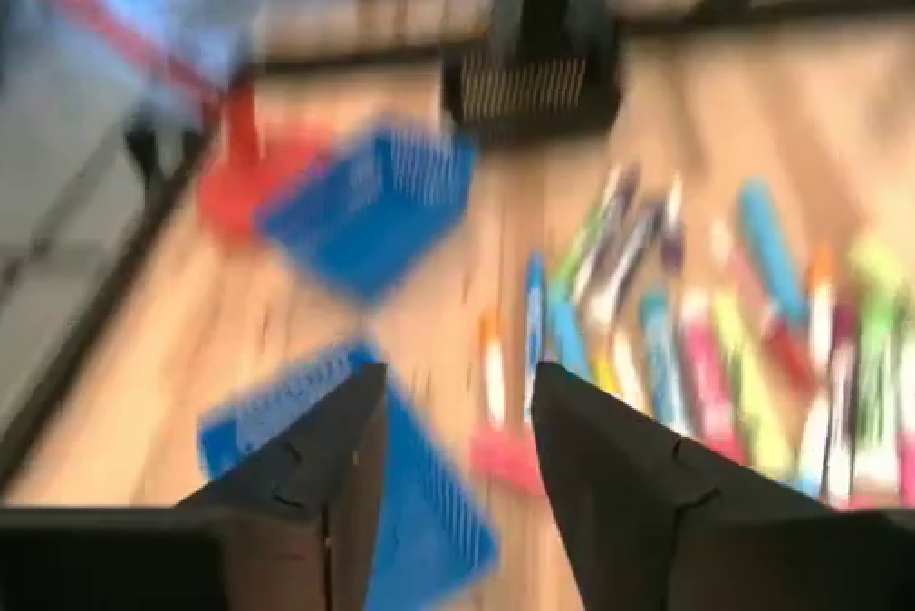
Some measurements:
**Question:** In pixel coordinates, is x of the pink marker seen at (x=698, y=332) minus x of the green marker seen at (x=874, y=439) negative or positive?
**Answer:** negative

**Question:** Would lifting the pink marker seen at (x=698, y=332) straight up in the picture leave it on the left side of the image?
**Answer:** no

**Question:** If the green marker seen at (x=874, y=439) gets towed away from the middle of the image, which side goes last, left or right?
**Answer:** left

